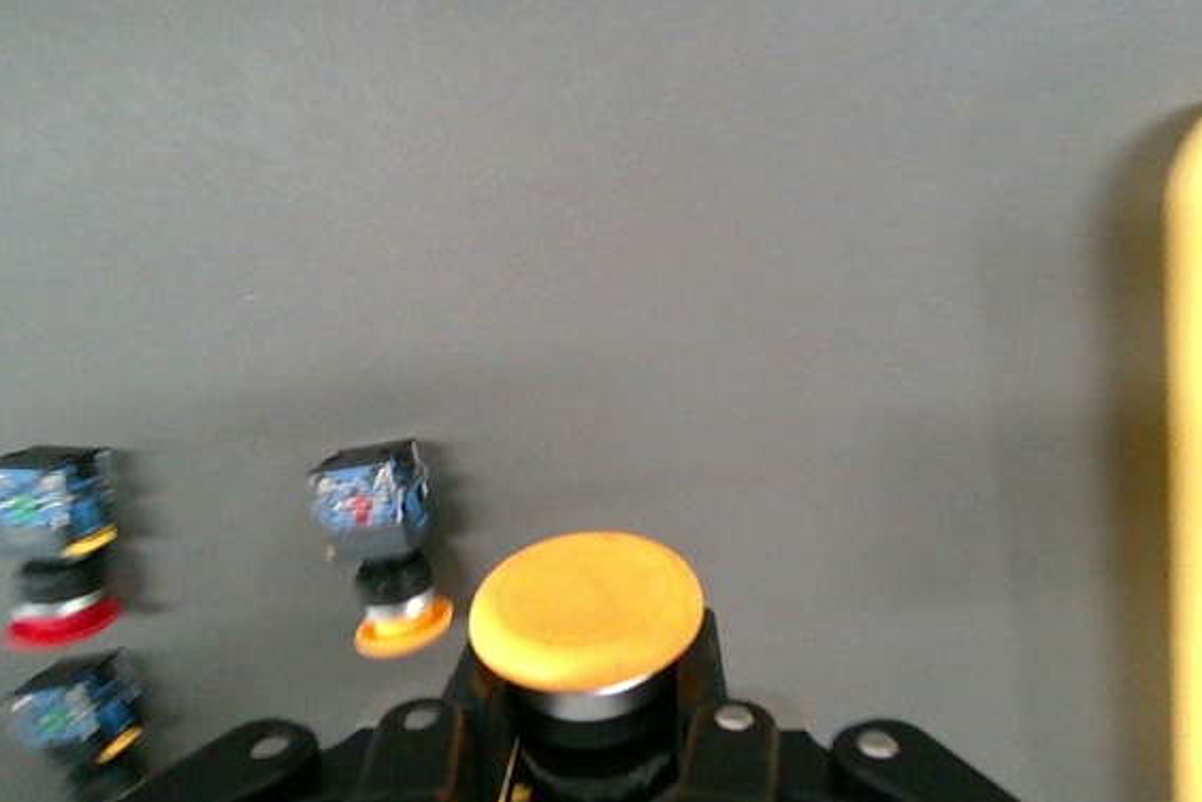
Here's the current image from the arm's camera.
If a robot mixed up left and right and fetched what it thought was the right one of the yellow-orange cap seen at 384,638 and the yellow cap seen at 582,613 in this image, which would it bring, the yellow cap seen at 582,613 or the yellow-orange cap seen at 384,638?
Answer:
The yellow-orange cap
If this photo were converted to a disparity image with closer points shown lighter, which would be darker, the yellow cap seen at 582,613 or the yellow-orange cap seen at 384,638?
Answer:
The yellow-orange cap
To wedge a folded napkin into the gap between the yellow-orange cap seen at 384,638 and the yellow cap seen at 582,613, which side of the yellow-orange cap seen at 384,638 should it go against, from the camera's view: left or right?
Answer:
Right
